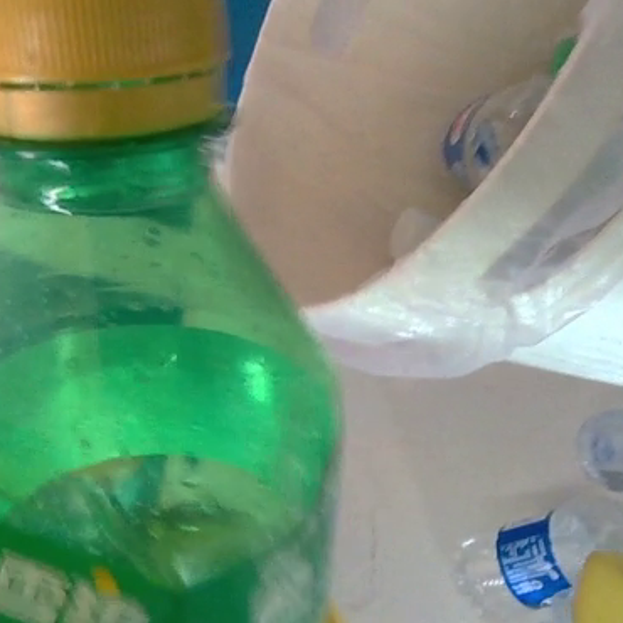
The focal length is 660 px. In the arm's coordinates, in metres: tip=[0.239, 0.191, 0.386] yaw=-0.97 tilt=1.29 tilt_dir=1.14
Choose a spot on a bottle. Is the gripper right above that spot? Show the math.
Bottle: at (120, 440)
Going straight down, the gripper lands at: (263, 583)
Gap right in the image ≈ 0.007 m (measured parallel to the ground, though from here the point appears left of the landing spot)
Gap up in the image ≈ 0.015 m
Image right, in the arm's axes = (cos(yaw), sin(yaw)) = (cos(-0.97), sin(-0.97)) = (0.565, -0.825)
Image up, in the arm's axes = (-sin(yaw), cos(yaw)) = (0.825, 0.565)
Move = gap right × image right + gap up × image up = 0.007 × (0.565, -0.825) + 0.015 × (0.825, 0.565) = (0.016, 0.003) m
Goal = tip + move = (0.239, 0.191) + (0.016, 0.003) = (0.255, 0.194) m
Distance to move = √(0.016² + 0.003²) = 0.016 m
Lined up (within 0.02 m)? 0.016 < 0.02, so yes
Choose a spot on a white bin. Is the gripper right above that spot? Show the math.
White bin: at (622, 253)
Going straight down, the gripper lands at: (263, 583)
Gap right in the image ≈ -0.008 m (measured parallel to the ground, though from here the point appears right of the landing spot)
Gap up in the image ≈ 0.116 m
Image right, in the arm's axes = (cos(yaw), sin(yaw)) = (cos(-0.97), sin(-0.97)) = (0.565, -0.825)
Image up, in the arm's axes = (-sin(yaw), cos(yaw)) = (0.825, 0.565)
Move = gap right × image right + gap up × image up = -0.008 × (0.565, -0.825) + 0.116 × (0.825, 0.565) = (0.091, 0.072) m
Goal = tip + move = (0.239, 0.191) + (0.091, 0.072) = (0.330, 0.263) m
Distance to move = √(0.091² + 0.072²) = 0.116 m
Lined up (within 0.02 m)? 0.116 ≥ 0.02, so no
